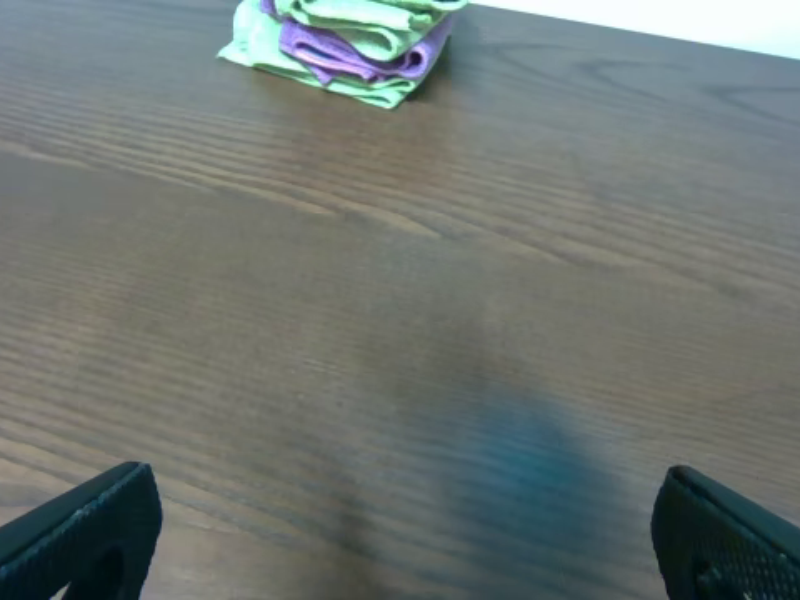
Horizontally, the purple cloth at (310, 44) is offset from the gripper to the left.
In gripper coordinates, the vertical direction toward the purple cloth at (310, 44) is up.
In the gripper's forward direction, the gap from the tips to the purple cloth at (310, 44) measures 0.342m.
